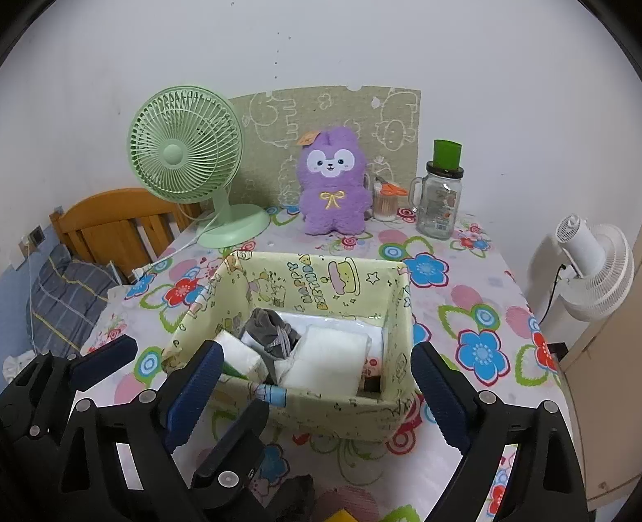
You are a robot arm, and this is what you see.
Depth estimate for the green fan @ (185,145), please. 12.7 inches
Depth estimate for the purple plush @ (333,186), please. 17.9 inches
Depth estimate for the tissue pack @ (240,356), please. 7.5 inches
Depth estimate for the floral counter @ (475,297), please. 13.0 inches
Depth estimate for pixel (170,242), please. 27.7 inches
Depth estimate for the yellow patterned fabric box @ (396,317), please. 8.5 inches
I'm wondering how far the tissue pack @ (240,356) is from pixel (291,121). 19.4 inches
